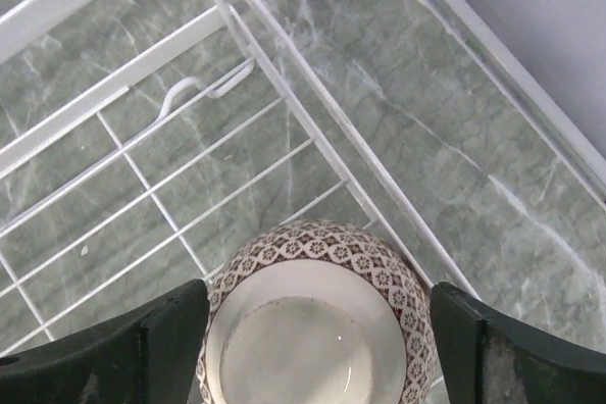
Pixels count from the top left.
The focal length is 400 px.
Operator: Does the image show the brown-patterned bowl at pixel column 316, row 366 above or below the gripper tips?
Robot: below
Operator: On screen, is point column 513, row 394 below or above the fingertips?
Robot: below
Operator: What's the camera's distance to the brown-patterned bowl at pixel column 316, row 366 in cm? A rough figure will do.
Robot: 14 centimeters
